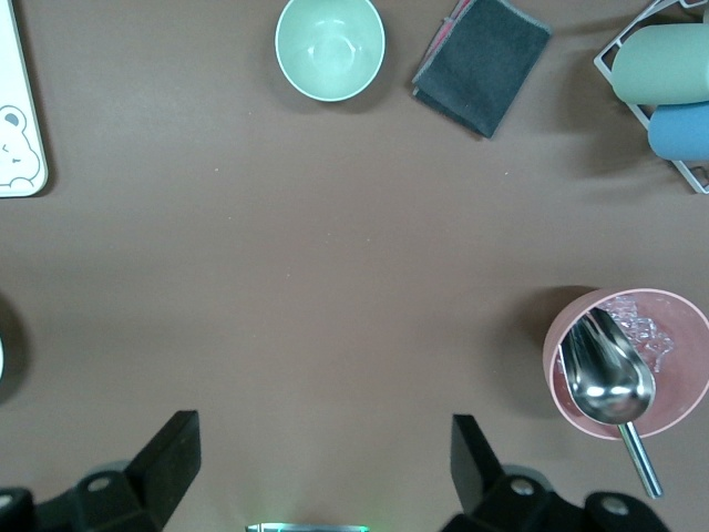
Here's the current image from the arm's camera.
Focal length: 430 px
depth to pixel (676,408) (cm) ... 53.1
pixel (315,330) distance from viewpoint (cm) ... 59.4
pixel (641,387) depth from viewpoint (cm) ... 51.3
